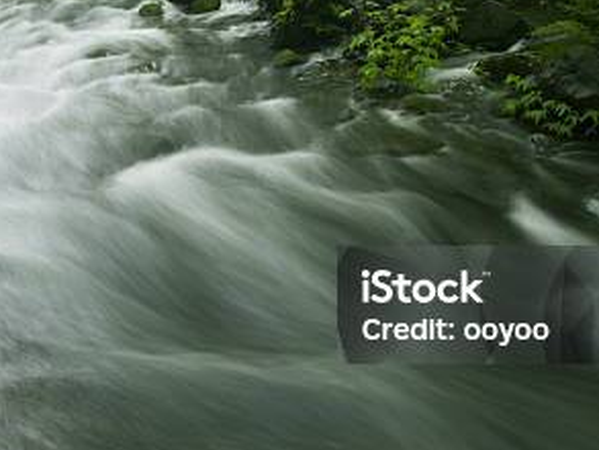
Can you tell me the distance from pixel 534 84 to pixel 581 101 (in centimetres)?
47

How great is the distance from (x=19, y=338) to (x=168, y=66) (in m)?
5.42

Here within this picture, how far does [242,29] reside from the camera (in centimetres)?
967

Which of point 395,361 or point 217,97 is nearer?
point 395,361

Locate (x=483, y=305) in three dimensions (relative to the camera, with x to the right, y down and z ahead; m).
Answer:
(0.82, 0.36, 3.53)

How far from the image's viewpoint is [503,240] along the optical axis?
473 cm

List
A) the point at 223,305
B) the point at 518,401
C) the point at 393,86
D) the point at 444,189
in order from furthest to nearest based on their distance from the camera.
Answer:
the point at 393,86 > the point at 444,189 > the point at 223,305 > the point at 518,401

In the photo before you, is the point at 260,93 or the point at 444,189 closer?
the point at 444,189

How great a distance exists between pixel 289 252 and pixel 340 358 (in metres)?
1.24

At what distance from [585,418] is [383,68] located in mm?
4780

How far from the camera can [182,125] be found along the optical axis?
266 inches

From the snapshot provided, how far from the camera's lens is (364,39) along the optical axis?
24.6 ft

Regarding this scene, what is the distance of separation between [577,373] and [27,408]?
2.38 meters

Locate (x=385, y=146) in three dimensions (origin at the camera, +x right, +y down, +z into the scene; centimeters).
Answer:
(69, -65, 619)

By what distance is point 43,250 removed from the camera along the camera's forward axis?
4.50 m

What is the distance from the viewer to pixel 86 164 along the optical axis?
5937mm

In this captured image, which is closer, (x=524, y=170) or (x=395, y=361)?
(x=395, y=361)

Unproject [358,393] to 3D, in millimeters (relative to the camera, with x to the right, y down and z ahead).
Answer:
(245, 718, 3322)

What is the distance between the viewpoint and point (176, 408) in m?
3.25

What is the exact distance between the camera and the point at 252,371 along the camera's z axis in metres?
3.52

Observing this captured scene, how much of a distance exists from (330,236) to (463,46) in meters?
3.89

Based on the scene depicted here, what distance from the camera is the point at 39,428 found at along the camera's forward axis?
9.75 ft

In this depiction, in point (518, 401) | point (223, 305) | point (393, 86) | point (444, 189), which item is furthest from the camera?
point (393, 86)
